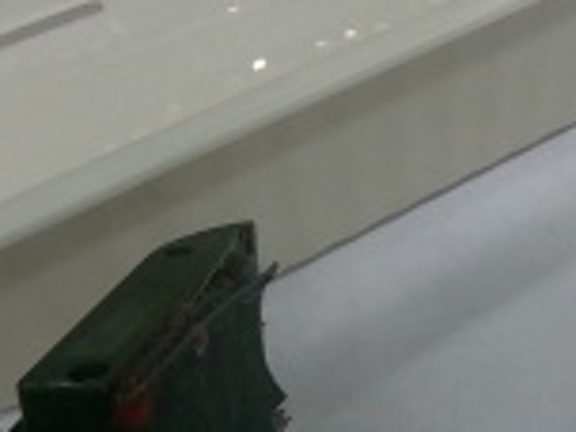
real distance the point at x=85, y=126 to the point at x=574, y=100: 8.6 centimeters.
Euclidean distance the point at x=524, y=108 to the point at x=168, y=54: 7.1 centimeters.
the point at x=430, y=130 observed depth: 12.3 centimeters.
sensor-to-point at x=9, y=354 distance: 11.2 centimeters.
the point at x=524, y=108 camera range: 13.1 centimeters.
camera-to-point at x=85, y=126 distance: 15.8 centimeters.
